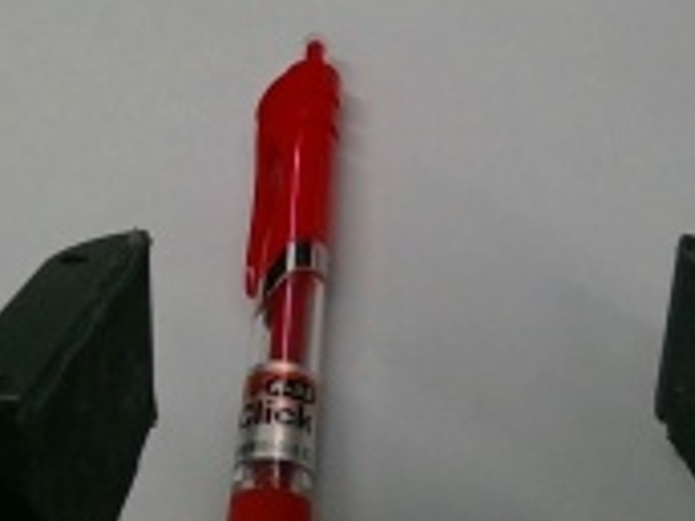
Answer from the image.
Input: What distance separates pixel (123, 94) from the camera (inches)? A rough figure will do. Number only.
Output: 7
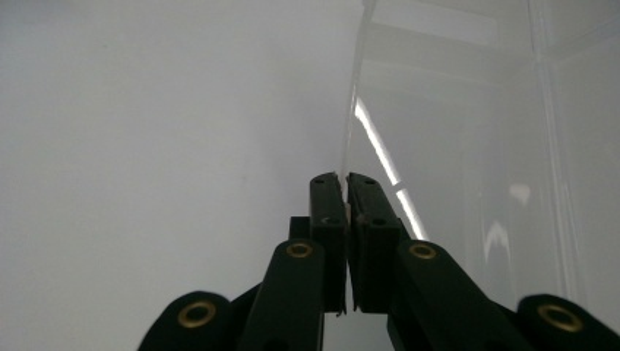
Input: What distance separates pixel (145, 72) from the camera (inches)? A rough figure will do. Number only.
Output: 8
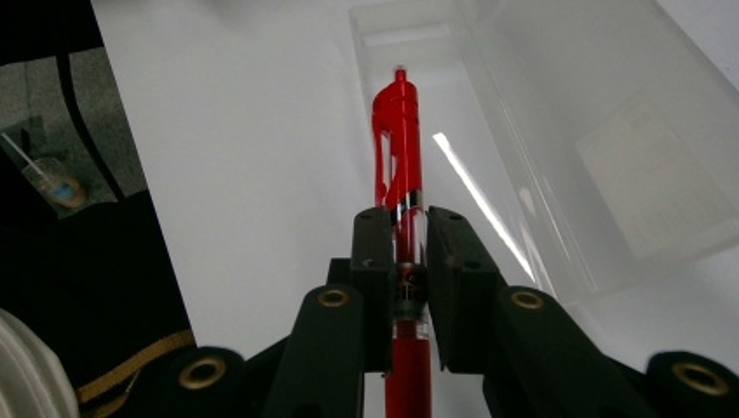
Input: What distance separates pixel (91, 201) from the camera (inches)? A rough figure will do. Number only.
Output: 42
